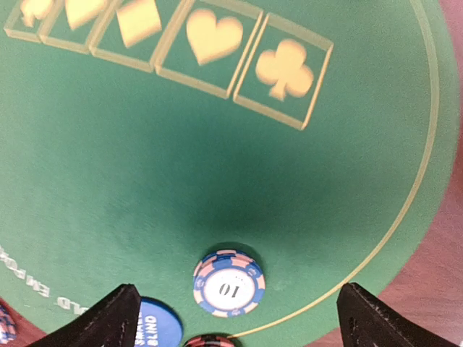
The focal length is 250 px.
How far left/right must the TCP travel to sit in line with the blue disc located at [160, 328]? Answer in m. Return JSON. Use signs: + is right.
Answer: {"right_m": -0.050}
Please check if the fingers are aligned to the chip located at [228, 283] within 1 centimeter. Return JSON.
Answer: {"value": false}
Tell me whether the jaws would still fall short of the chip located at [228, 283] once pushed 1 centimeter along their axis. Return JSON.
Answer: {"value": true}
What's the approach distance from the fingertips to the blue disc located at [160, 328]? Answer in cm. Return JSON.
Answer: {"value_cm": 1.7}
